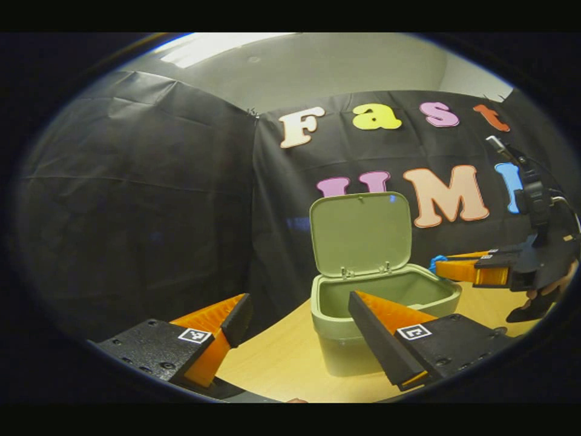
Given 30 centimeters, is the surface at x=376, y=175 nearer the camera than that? No.
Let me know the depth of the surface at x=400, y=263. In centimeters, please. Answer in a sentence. Relative to the camera, the surface at x=400, y=263 sits at a depth of 32.1 centimeters.
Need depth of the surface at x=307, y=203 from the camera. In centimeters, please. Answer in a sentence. The camera sees the surface at x=307, y=203 at a depth of 82.3 centimeters.
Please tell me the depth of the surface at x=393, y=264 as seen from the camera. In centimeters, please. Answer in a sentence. The depth of the surface at x=393, y=264 is 32.3 centimeters.
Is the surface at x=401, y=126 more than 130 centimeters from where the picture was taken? No.
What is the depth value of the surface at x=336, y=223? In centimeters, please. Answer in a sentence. From the viewpoint of this photo, the surface at x=336, y=223 is 33.1 centimeters away.
